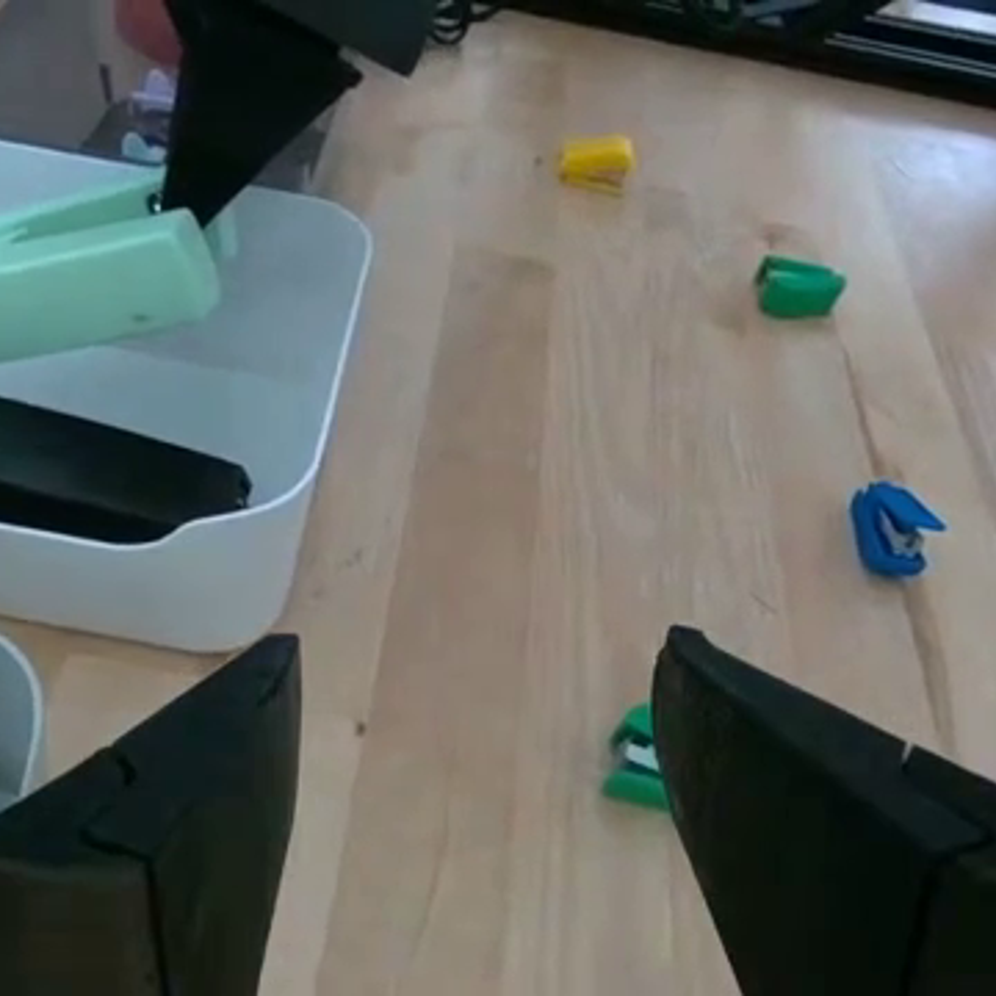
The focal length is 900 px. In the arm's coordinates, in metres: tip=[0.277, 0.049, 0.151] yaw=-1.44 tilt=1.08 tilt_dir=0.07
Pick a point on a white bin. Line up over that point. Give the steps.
White bin: pixel (286, 419)
Going straight down, the gripper lands at: (356, 991)
Error right in the picture ≈ -0.033 m
Error up in the picture ≈ 0.195 m
Picture right, in the arm's axes = (cos(yaw), sin(yaw)) = (cos(-1.44), sin(-1.44)) = (0.130, -0.991)
Picture up, in the arm's axes = (-sin(yaw), cos(yaw)) = (0.991, 0.130)
Move = error right * picture right + error up * picture up = -0.033 * (0.130, -0.991) + 0.195 * (0.991, 0.130) = (0.189, 0.058) m
New position = tip + move = (0.277, 0.049) + (0.189, 0.058) = (0.466, 0.107) m
Length of the move = sqrt(0.189^2 + 0.058^2) = 0.198 m
Lined up to begin with (within 0.02 m)? 0.198 >= 0.02, so no
